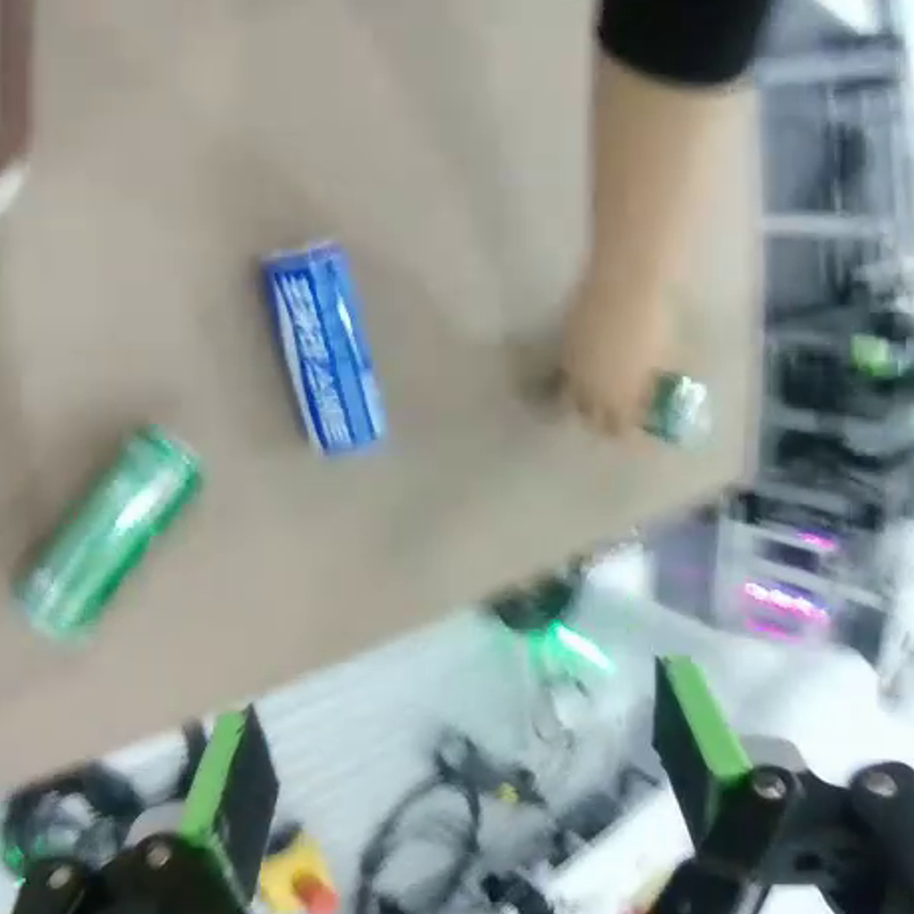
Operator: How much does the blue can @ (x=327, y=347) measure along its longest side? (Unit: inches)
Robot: Around 5.1 inches long.
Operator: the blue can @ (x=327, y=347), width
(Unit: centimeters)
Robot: Somewhere near 5.2 centimeters.
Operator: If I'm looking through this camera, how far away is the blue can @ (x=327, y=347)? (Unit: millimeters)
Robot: It's about 430 millimeters away.
